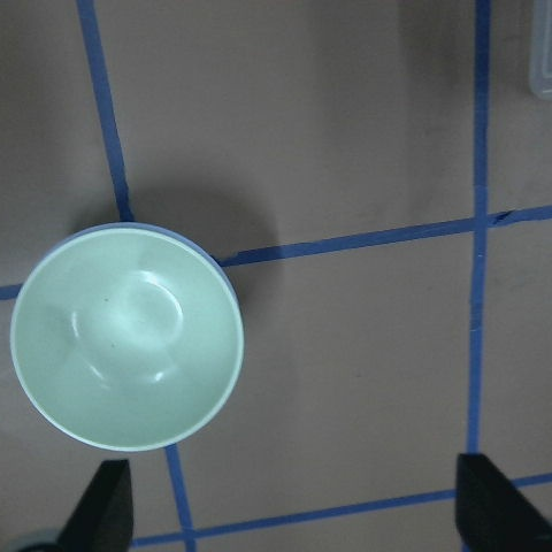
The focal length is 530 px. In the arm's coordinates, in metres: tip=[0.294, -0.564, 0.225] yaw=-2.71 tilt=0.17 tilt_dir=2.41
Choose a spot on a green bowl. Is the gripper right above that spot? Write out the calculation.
Green bowl: at (127, 327)
Where the gripper would land: (245, 273)
Error right in the image ~ -0.084 m
Error up in the image ~ -0.032 m
Image right, in the arm's axes = (cos(yaw), sin(yaw)) = (cos(-2.71), sin(-2.71)) = (-0.908, -0.418)
Image up, in the arm's axes = (-sin(yaw), cos(yaw)) = (0.418, -0.908)
Move = error right * image right + error up * image up = -0.084 * (-0.908, -0.418) + (-0.032) * (0.418, -0.908) = (0.063, 0.064) m
Goal = tip + move = (0.294, -0.564) + (0.063, 0.064) = (0.357, -0.500) m
Distance to move = sqrt(0.063**2 + 0.064**2) = 0.090 m
Lined up (within 0.02 m)? 0.090 >= 0.02, so no
